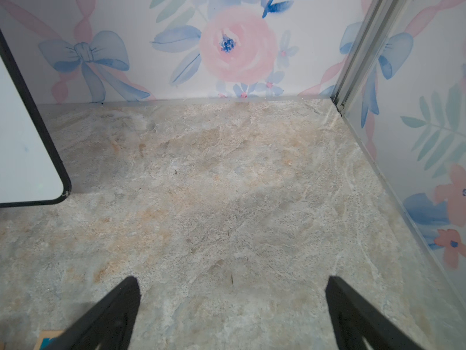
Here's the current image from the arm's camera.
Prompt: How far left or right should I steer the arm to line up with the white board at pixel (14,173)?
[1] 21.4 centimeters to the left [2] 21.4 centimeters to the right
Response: [1]

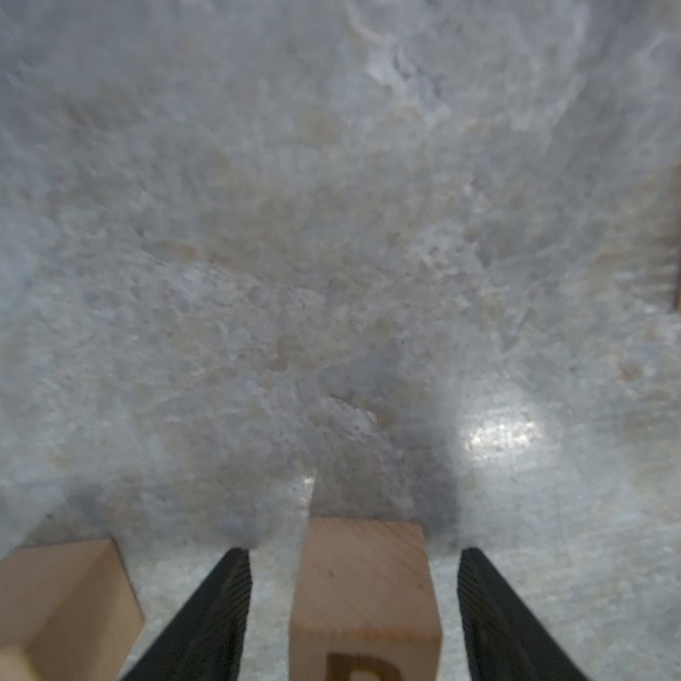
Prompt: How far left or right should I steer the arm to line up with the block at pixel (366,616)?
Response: 0.2 centimeters to the right

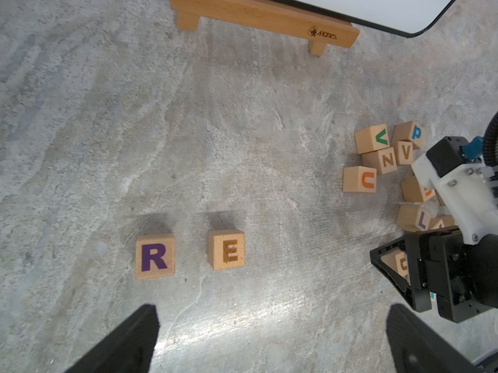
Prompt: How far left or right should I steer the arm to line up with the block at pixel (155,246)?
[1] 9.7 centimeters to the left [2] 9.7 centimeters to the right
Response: [1]

